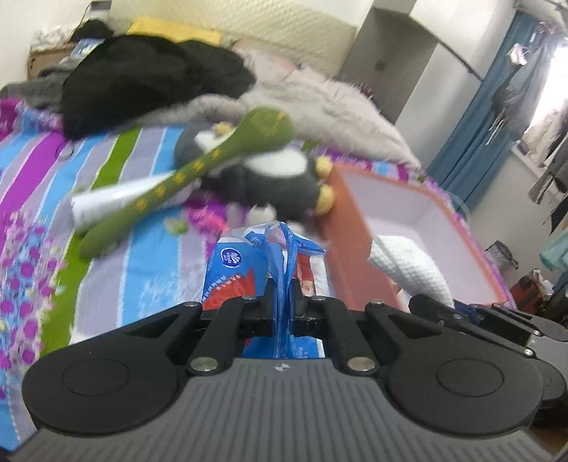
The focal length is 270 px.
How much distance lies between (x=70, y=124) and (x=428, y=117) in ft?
7.701

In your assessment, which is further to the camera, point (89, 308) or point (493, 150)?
point (493, 150)

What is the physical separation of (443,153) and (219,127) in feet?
8.009

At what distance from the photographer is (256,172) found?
0.462 m

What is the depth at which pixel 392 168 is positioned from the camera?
889mm

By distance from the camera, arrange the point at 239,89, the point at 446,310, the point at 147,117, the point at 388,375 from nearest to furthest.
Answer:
the point at 388,375, the point at 446,310, the point at 147,117, the point at 239,89

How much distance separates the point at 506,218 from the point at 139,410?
2.598m

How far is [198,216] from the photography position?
17.38 inches

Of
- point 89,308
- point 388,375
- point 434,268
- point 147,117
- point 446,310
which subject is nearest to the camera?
point 388,375

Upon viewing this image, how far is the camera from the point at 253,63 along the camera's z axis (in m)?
0.955

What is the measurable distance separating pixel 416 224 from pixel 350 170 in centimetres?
27.7

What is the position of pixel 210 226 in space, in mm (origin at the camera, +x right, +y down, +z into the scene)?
(-121, 5, 428)

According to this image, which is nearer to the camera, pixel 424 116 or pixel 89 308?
pixel 89 308

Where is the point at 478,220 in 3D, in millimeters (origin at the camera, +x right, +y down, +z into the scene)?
(1819, -22, 2005)

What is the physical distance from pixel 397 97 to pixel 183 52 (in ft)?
5.977

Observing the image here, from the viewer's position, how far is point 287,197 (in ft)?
1.487

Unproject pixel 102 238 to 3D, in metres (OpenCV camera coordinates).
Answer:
(-0.261, 0.022, 0.317)

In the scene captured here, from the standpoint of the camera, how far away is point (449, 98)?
176.5 centimetres

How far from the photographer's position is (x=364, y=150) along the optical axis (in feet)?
2.751

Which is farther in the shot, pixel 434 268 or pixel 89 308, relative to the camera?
pixel 89 308

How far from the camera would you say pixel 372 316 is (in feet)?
0.290

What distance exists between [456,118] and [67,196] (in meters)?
2.701

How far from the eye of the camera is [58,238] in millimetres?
299
